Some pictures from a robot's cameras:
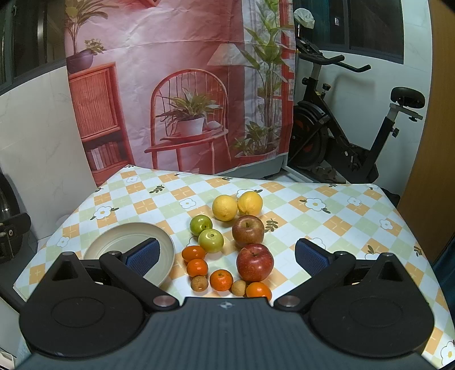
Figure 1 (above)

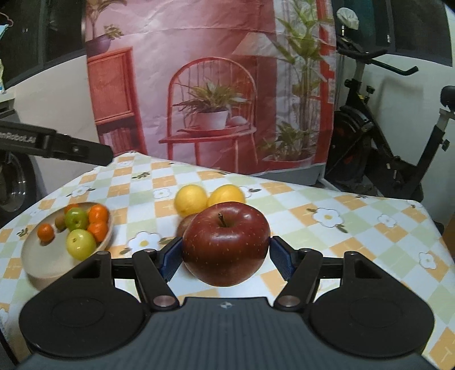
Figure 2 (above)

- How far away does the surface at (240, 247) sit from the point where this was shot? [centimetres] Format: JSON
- {"answer_cm": 11.3}
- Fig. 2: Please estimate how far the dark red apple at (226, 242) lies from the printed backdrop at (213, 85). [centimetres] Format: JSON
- {"answer_cm": 88.0}
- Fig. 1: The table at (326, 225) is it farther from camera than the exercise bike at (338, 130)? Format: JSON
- {"answer": false}
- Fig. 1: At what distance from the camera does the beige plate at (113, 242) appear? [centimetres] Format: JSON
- {"answer_cm": 40.6}
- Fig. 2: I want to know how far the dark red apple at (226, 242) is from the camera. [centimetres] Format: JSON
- {"answer_cm": 11.3}
